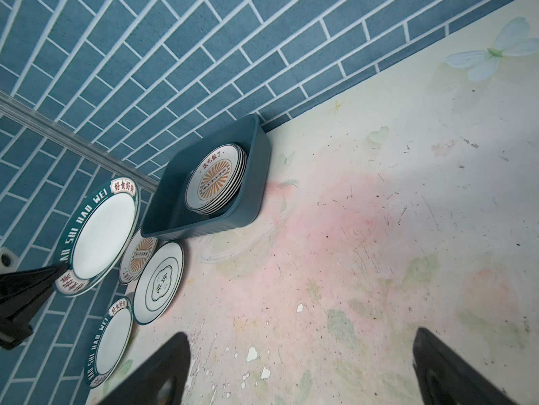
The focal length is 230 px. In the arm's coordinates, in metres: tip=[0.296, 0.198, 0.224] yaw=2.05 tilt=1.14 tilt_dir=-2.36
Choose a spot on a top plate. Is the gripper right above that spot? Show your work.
Top plate: at (99, 229)
Where the gripper would land: (405, 360)
Error right in the image ≈ -0.409 m
Error up in the image ≈ 0.184 m
Image right, in the arm's axes = (cos(yaw), sin(yaw)) = (cos(2.05), sin(2.05)) = (-0.461, 0.887)
Image up, in the arm's axes = (-sin(yaw), cos(yaw)) = (-0.887, -0.461)
Move = error right * image right + error up * image up = -0.409 * (-0.461, 0.887) + 0.184 * (-0.887, -0.461) = (0.025, -0.448) m
Target = tip + move = (0.296, 0.198) + (0.025, -0.448) = (0.321, -0.250) m
Distance to move = sqrt(0.025^2 + (-0.448)^2) = 0.449 m
Lined up (within 0.02 m)? 0.449 >= 0.02, so no
